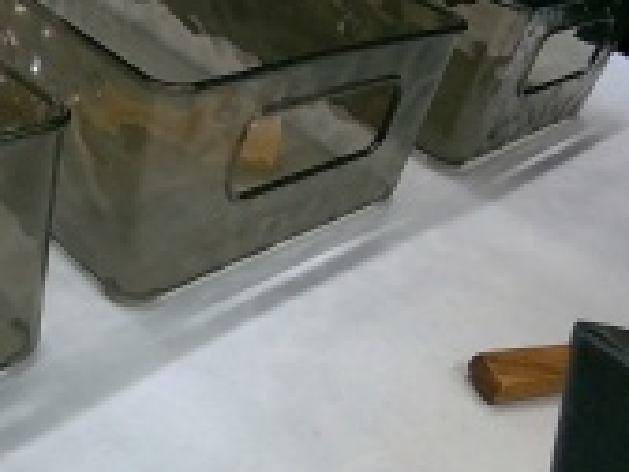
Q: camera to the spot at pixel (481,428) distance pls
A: 10.0 inches
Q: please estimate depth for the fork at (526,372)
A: 10.5 inches
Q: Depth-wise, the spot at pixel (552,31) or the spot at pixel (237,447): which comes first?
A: the spot at pixel (237,447)
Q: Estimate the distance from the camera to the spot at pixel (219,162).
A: 9.6 inches
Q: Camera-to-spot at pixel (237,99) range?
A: 9.2 inches
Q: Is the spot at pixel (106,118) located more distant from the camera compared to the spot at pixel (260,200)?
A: no
